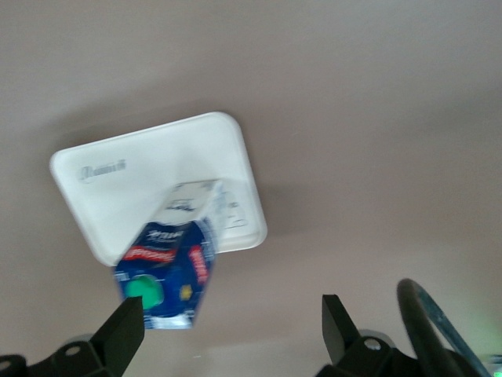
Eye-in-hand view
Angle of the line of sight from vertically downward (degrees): 25
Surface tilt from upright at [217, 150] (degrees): 88
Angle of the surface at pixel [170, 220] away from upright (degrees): 1
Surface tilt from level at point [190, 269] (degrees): 89
